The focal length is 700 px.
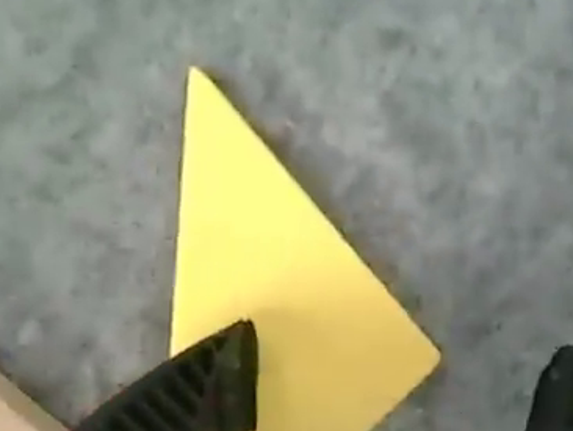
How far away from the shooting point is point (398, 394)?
12.7 centimetres

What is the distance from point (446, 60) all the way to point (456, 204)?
0.082ft

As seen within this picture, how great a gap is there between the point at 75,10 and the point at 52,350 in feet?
0.19

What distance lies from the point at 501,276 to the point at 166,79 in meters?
0.07

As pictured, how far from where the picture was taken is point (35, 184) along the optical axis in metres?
0.12

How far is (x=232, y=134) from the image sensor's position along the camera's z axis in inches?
4.70

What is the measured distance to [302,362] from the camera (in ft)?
0.41

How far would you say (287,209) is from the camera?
12.1 cm

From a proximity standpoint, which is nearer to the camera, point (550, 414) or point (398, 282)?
point (550, 414)

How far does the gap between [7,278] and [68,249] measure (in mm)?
12

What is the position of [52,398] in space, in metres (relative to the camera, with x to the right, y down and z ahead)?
(-0.042, 0.033, 0.126)

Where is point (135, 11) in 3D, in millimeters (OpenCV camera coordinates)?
(-25, -33, 118)

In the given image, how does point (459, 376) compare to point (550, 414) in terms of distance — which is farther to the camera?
point (459, 376)

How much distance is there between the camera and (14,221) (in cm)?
12.1

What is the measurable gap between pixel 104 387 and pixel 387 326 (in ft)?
0.17

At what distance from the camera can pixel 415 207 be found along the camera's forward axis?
124mm

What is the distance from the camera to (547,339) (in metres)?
0.13

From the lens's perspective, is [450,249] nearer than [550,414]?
No

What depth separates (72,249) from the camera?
122 mm

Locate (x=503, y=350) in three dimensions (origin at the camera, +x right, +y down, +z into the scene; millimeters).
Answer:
(40, 25, 129)

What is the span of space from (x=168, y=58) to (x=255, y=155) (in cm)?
2.2
